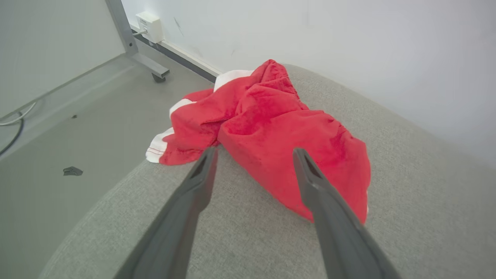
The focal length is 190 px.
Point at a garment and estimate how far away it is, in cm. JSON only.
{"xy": [279, 131], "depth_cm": 18.2}
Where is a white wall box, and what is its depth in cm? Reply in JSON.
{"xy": [148, 25], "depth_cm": 73.2}
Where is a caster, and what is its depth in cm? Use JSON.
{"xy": [159, 79], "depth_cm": 76.7}
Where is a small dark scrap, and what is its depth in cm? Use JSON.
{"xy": [72, 170], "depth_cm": 52.9}
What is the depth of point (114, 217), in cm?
18.2
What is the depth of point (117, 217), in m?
0.181
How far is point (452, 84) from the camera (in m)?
0.364
